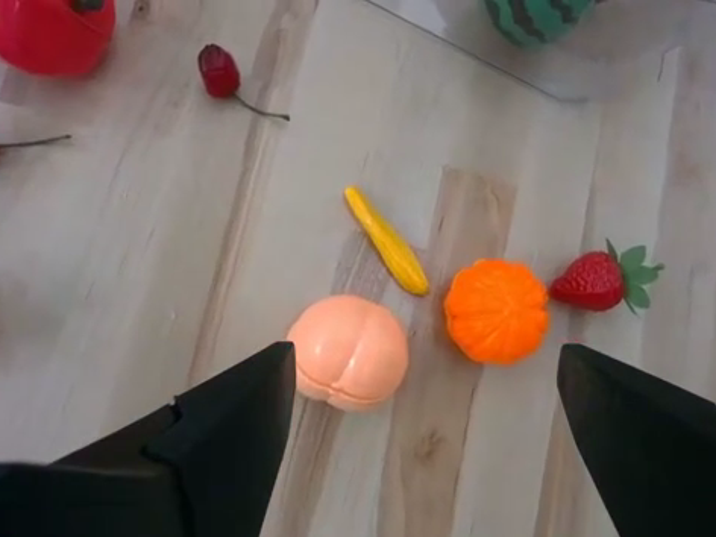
Input: Which way should the camera pan to bring the shiny red tomato at (49,38) to the centre of the view, left or right?
1. left
2. right
Output: 1.
Input: Gripper yanks the striped green watermelon sideways, camera view: which way does it go, left or right?
1. left
2. right
Output: 1.
Input: To give the shiny red tomato at (49,38) more sideways clearance from the striped green watermelon, which way should the shiny red tomato at (49,38) be slid in the image, right or left?
1. right
2. left
Output: 2.
Input: To move the strawberry at (604,279) farther from the middle of the picture, which way would it have to go, right or left?
1. right
2. left
Output: 1.
Input: Would the strawberry at (604,279) have a smaller row number than the shiny red tomato at (49,38) in an image array where row 0 is the top?
1. no
2. yes
Output: 1.
